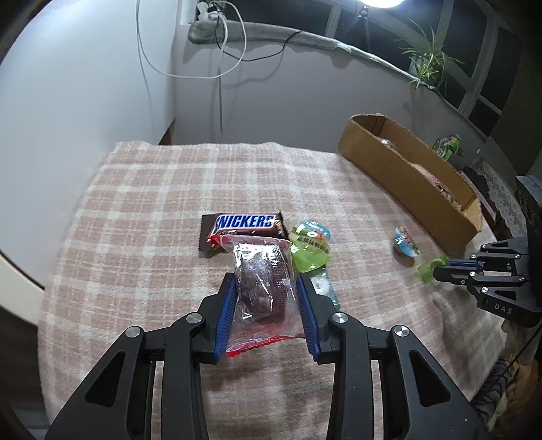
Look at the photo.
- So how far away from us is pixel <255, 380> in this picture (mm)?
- Roughly 108 millimetres from the viewpoint.
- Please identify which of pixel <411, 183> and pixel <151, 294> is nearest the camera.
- Pixel <151, 294> is nearer the lens.
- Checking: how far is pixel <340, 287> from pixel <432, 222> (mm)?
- My estimate is 178 millimetres.
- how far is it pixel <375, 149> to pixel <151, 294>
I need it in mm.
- Somewhere around 299 millimetres.
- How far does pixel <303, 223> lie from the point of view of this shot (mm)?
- Roughly 179 millimetres.
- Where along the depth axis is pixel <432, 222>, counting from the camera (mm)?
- 216 millimetres, roughly.
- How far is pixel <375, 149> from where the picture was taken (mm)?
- Estimated at 241 millimetres.
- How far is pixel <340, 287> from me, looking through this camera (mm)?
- 163 millimetres or so.
